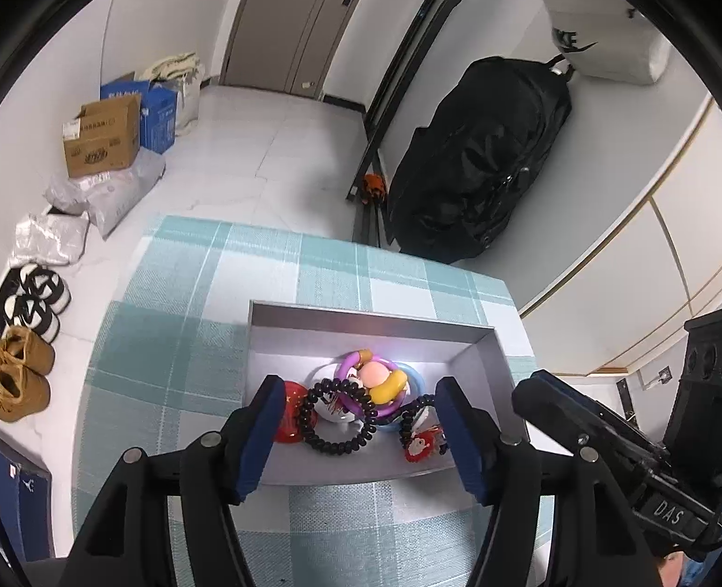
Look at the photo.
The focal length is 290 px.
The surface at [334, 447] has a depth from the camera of 16.5 cm.
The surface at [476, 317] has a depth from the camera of 30.8 cm.
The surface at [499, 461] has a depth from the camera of 6.4 cm.
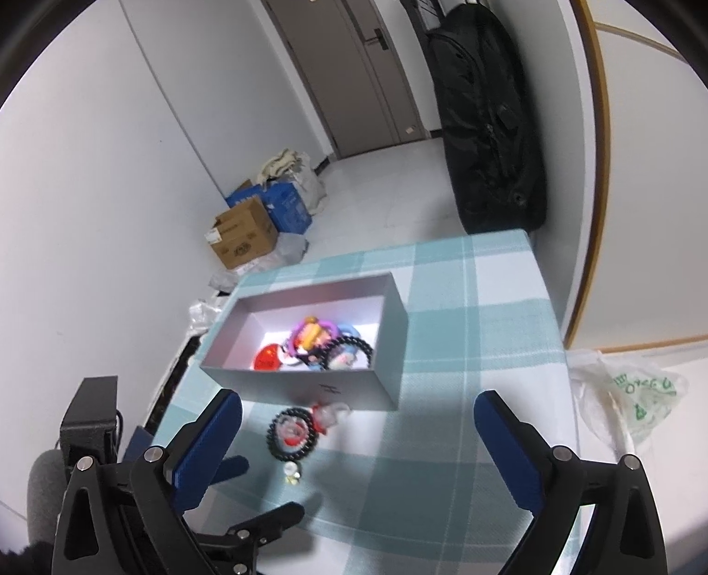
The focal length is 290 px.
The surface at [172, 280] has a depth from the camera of 103.7 cm.
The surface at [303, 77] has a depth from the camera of 194.5 cm.
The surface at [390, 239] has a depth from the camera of 119.4 cm.
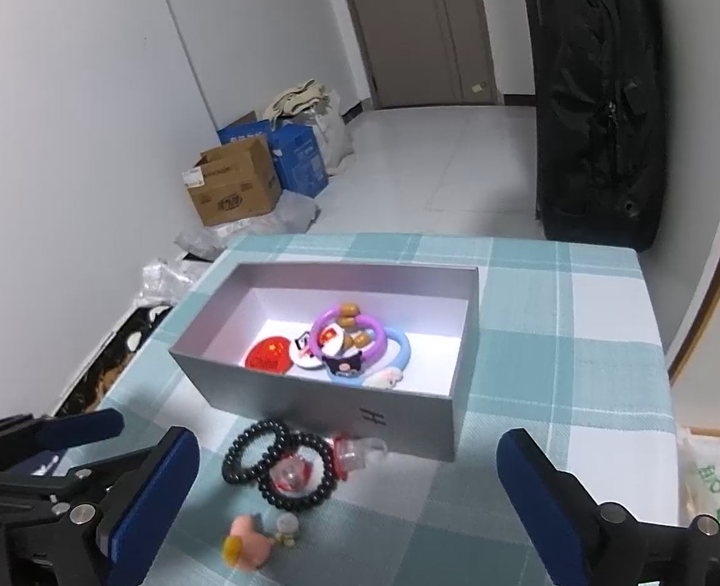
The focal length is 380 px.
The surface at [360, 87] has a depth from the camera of 233.7 cm.
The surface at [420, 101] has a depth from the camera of 231.4 cm.
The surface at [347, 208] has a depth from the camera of 137.0 cm.
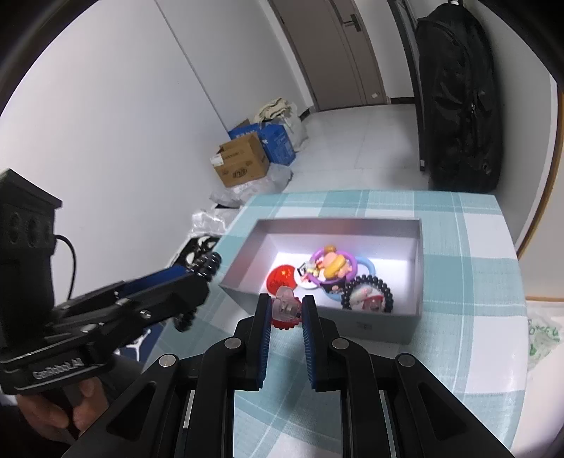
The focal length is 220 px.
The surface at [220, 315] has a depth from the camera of 25.6 cm.
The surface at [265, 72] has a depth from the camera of 146.8 cm.
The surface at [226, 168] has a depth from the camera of 111.5 cm.
